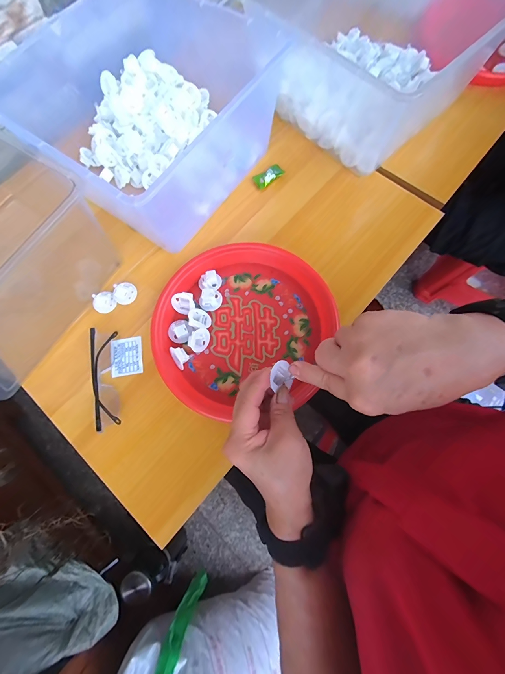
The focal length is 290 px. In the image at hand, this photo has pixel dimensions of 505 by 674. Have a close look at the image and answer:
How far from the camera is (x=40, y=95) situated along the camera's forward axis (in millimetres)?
482

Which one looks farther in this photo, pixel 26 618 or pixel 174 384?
pixel 26 618

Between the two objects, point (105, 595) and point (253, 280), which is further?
point (105, 595)

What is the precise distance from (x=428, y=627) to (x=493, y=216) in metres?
0.643

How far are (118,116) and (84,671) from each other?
2.791 ft

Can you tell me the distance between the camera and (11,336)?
0.389 metres

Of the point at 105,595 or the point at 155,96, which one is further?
the point at 105,595

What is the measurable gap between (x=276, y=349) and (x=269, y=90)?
413 mm

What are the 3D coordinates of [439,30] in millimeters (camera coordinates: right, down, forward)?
(330, -542, 509)

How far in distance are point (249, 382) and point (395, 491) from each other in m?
0.148

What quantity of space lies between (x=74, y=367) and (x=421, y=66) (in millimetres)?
722

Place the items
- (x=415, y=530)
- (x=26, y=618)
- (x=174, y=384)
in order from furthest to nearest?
(x=26, y=618) → (x=174, y=384) → (x=415, y=530)

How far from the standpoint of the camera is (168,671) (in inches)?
17.51

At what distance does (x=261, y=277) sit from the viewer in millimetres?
415

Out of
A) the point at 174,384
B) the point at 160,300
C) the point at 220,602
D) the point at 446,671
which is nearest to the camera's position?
the point at 446,671

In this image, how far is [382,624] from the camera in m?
0.176

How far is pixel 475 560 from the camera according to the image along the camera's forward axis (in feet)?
0.545

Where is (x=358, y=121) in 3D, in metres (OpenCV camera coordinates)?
(0.160, -0.325, 0.435)

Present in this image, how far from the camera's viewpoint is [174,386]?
1.173 feet

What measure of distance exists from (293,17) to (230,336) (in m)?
0.701

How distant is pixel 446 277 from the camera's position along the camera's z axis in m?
0.835

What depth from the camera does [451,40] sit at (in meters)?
0.510

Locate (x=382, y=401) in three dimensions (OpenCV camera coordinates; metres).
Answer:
(0.092, 0.046, 0.204)
